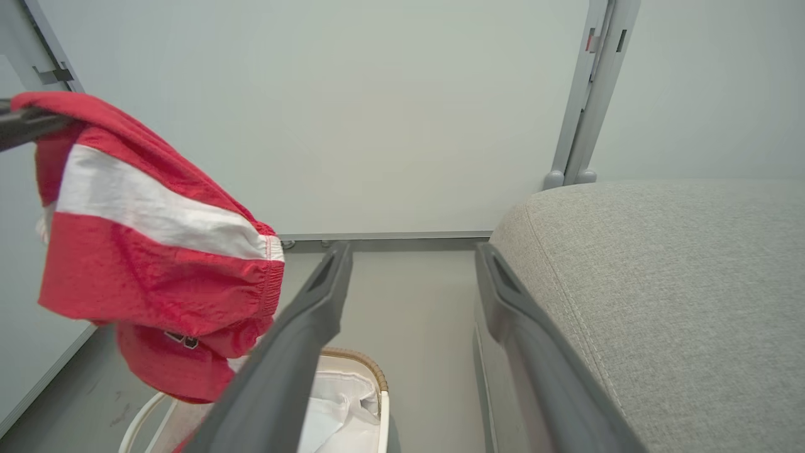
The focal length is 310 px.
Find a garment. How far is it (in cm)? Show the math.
Position in the image: (166, 263)
Edge pixels: (65, 315), (182, 157)
Span in pixels = √((182 - 65)² + (315 - 157)²) = 197 px
Real span ≈ 11.3 cm
Depth = focal length · real span / span in pixels = 310 · 11.3 / 197 = 17.8 cm
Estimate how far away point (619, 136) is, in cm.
62.2
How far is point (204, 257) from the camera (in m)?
0.191
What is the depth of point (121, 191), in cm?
17.4
